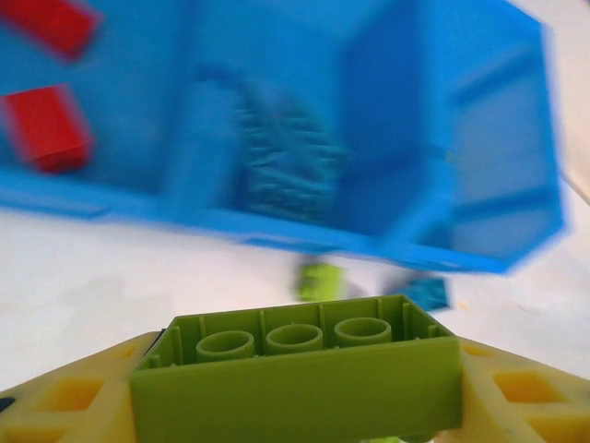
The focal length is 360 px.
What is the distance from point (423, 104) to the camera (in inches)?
10.21

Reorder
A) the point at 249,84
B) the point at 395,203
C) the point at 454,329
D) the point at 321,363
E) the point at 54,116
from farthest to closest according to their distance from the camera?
the point at 454,329, the point at 249,84, the point at 395,203, the point at 54,116, the point at 321,363

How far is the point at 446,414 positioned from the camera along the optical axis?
0.186 feet

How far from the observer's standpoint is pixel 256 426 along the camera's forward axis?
63 mm

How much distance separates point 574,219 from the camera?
0.539 metres

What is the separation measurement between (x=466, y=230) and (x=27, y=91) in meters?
0.387

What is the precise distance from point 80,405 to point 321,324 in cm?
5.1

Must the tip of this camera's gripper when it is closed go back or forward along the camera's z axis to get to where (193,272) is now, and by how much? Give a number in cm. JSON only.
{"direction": "forward", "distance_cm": 16.8}

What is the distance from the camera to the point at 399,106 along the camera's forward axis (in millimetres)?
280

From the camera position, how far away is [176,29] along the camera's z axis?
282mm

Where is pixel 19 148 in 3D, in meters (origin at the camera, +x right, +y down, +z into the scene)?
(-0.169, -0.045, 0.219)

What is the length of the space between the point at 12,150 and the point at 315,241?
0.197 metres

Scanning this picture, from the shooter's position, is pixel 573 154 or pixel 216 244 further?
pixel 573 154

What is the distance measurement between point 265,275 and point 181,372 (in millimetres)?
226

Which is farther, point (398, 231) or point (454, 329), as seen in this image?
point (454, 329)

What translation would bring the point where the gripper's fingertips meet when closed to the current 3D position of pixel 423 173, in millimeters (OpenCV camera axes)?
(85, -67, 151)

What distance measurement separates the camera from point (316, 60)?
13.52 inches

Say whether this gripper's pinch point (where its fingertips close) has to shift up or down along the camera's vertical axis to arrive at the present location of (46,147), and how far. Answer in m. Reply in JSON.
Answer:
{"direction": "up", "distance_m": 0.076}

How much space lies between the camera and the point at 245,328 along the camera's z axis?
0.088m

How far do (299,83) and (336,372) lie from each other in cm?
30.7

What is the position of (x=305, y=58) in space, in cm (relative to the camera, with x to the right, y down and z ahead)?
(0.9, -15.2, 33.8)

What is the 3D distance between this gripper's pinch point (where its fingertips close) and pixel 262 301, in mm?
193

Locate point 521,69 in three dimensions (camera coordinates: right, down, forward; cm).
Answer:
(22.6, -15.2, 36.0)

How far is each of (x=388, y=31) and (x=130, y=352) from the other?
321 mm

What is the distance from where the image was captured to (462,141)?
1.339 ft

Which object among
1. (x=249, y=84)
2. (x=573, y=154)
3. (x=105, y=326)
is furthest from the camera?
(x=573, y=154)

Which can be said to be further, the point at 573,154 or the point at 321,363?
the point at 573,154
